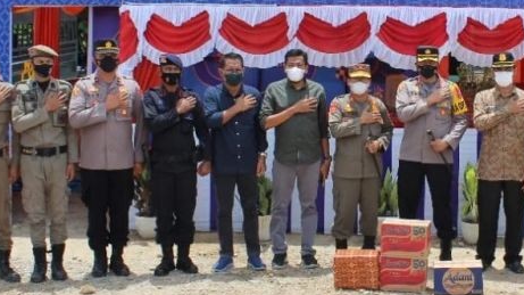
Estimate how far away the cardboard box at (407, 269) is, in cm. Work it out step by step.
Edge pixels: (378, 271), (429, 271)
Actual size ≈ 32.6 cm
Size in pixels = 429 - 378 = 51 px
Focal length ≈ 990 px
Depth = focal length × actual size / size in pixels = 990 × 32.6 / 51 = 632.8 cm
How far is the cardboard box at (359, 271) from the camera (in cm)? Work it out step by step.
Edge pixels: (332, 269), (379, 269)
Actual size ≈ 30.3 cm
Size in pixels = 379 - 332 = 47 px
Depth = focal length × actual size / size in pixels = 990 × 30.3 / 47 = 638.2 cm
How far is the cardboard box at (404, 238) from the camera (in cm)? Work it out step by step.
Edge pixels: (378, 235), (431, 236)
Actual size ≈ 34.3 cm
Size in pixels = √((431 - 378)² + (236 - 235)²) = 53 px
Depth = focal length × actual size / size in pixels = 990 × 34.3 / 53 = 640.7 cm
